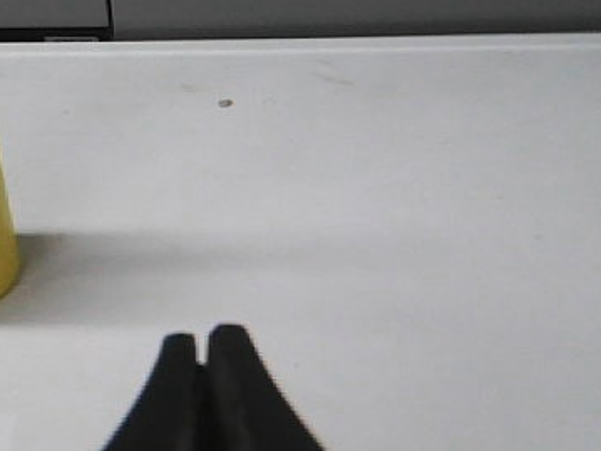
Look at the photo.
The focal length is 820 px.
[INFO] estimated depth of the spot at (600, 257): 40 cm.
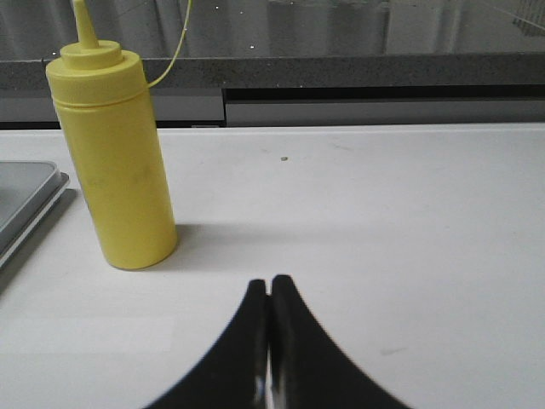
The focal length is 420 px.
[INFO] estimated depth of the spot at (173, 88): 55 cm.
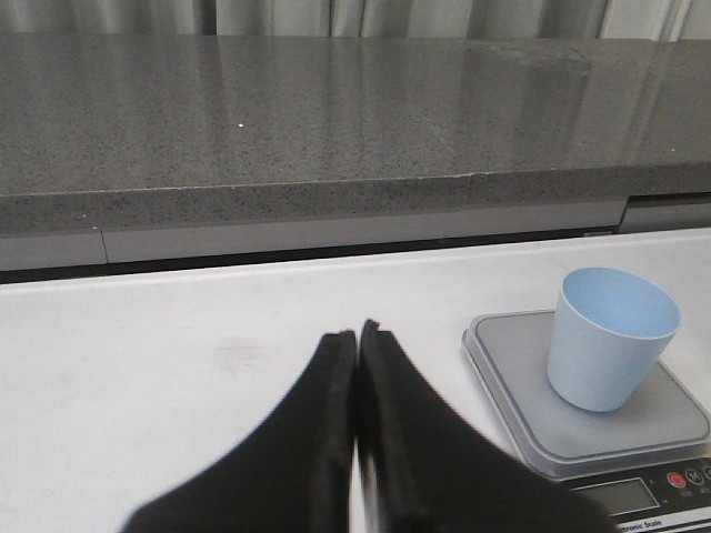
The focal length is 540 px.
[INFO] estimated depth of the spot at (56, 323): 49 cm.
